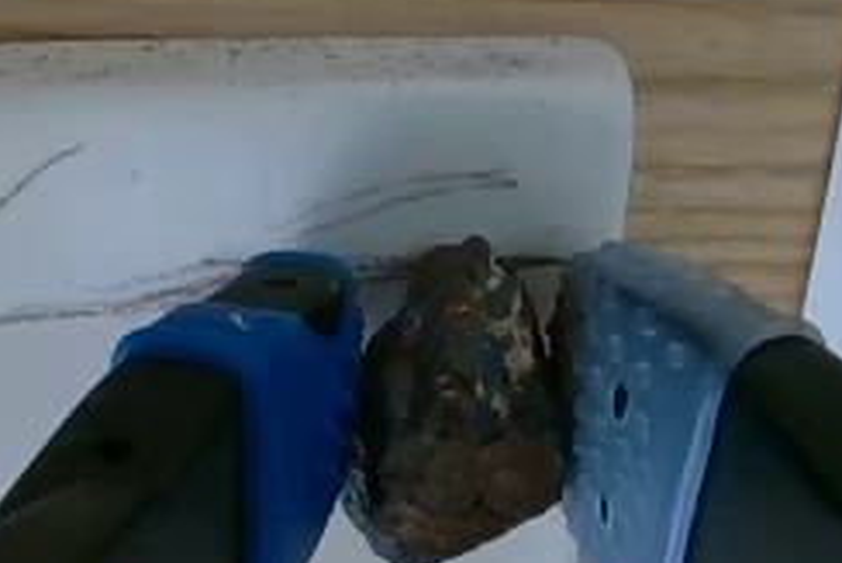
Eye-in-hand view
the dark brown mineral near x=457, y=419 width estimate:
2.0 centimetres
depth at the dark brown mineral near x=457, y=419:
12.7 centimetres
